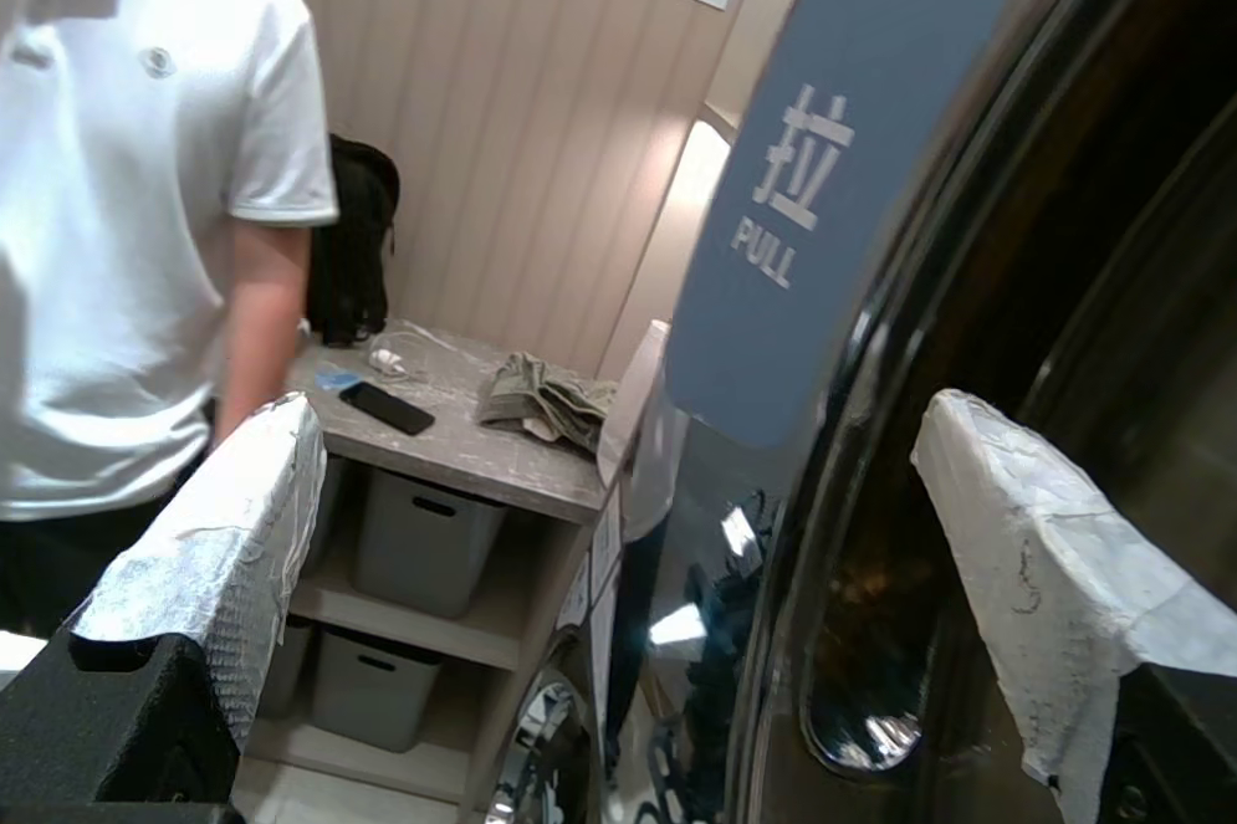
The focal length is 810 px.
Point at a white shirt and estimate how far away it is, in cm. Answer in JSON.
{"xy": [47, 138], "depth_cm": 67.7}
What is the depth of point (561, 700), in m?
1.15
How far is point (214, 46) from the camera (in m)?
0.69
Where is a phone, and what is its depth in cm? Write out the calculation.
Position in the image: (362, 395)
Opposite edges: (347, 387), (427, 428)
Apparent size = sqrt((427 - 347)^2 + (428 - 387)^2) = 90 px
Real size ≈ 15.5 cm
Depth = focal length * real size / apparent size = 810 * 15.5 / 90 = 139.5 cm
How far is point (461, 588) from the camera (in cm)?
153.1
